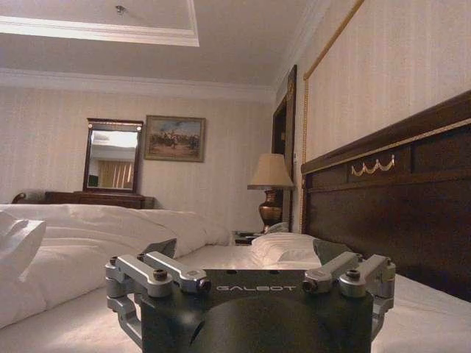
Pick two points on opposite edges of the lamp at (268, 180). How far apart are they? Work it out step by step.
True span: about 55.7 cm
Opposite edges: (260, 156), (280, 217)
Apparent span = sqrt((280 - 260)^2 + (217 - 156)^2) = 64 px
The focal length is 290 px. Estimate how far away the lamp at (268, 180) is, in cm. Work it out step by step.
Distance from the camera = focal length * true span / apparent span = 290 * 55.7 / 64 = 252.4 cm
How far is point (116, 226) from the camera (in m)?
1.040
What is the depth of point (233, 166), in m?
3.691
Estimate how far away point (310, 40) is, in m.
2.279
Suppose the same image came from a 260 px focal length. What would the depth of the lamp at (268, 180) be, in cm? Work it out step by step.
Distance from the camera = focal length * true span / apparent span = 260 * 55.7 / 64 = 226.3 cm
